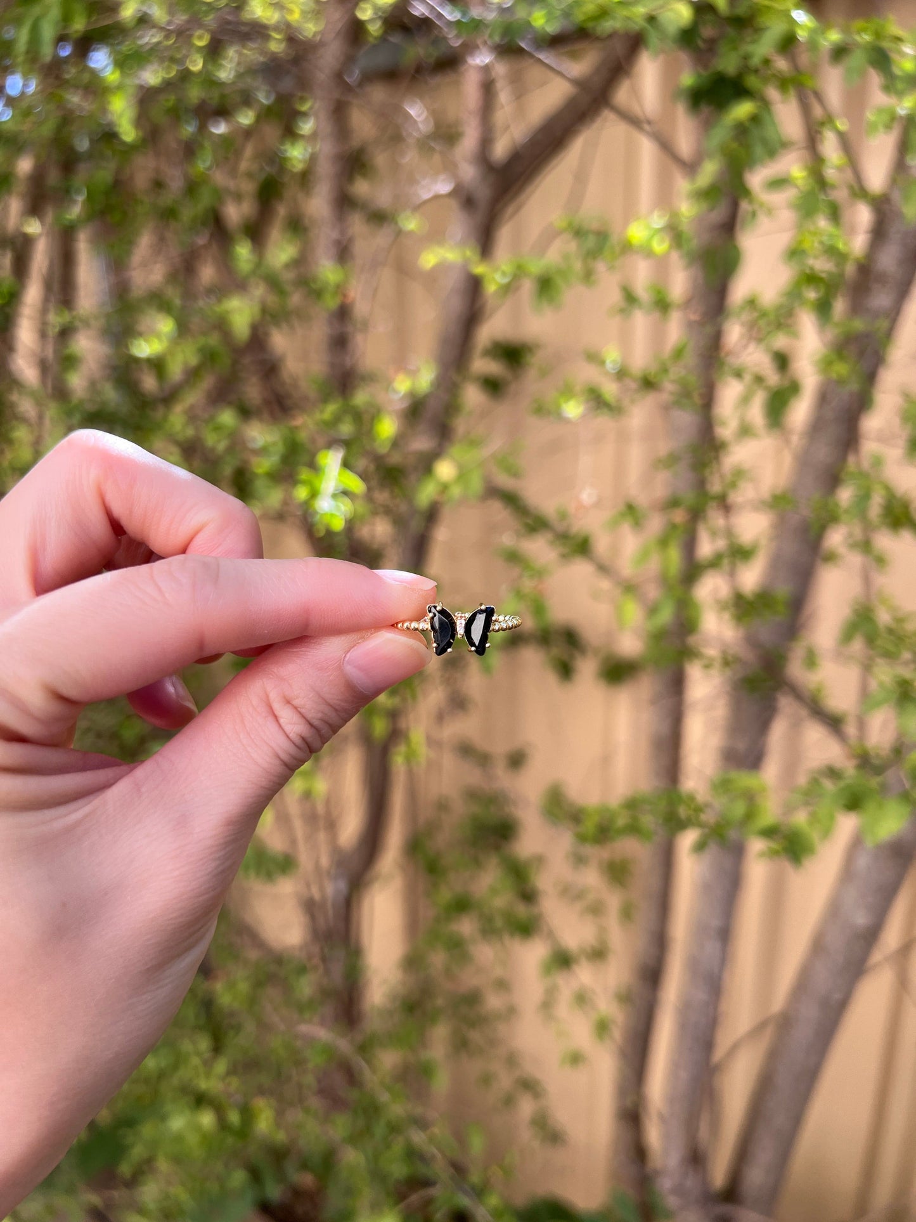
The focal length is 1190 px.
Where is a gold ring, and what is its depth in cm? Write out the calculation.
Position in the image: (461, 627)
Edge pixels: (393, 626), (520, 626)
Size in the image = 520 - 393 = 127 px
True size ≈ 1.9 cm
Depth = focal length × true size / size in the image = 1190 × 1.9 / 127 = 17.8 cm
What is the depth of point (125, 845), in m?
0.156
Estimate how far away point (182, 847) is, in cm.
15.6
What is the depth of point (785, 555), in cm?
24.0
